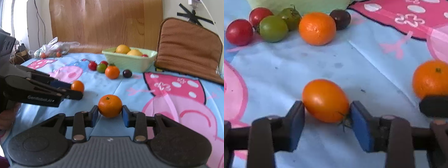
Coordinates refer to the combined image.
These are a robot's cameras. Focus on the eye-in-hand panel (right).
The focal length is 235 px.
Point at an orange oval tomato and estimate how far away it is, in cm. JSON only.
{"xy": [326, 100], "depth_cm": 14.5}
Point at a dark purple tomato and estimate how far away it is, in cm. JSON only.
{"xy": [340, 18], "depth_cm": 26.9}
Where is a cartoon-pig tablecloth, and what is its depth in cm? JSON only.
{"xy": [274, 62], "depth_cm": 22.1}
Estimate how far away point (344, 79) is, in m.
0.207
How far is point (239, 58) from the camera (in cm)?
22.3
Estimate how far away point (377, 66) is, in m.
0.225
